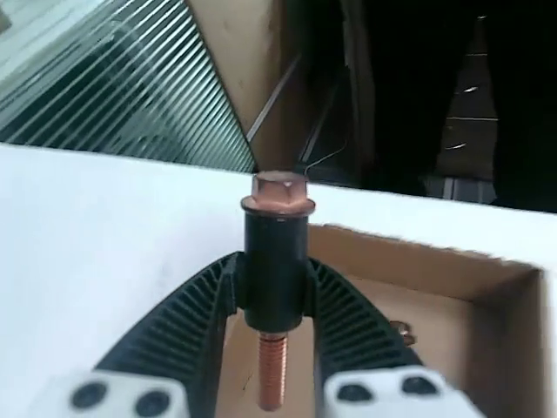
Q1. Looking at this photo, would you say the surface at (324,180) is nearer to the camera than the cardboard box at (452,297)?
A1. no

Q2. Tell me if the bolt at (279,192) is beyond 6 centimetres from the camera.
A2. yes

Q3. Distance from camera: which is greater, the surface at (301,117) or the surface at (414,338)?
A3. surface at (301,117)

Q4. Tell me the distance from the viewpoint to the surface at (437,34). Measure in centimetres. A rough figure will do. Just the number.
A4. 66

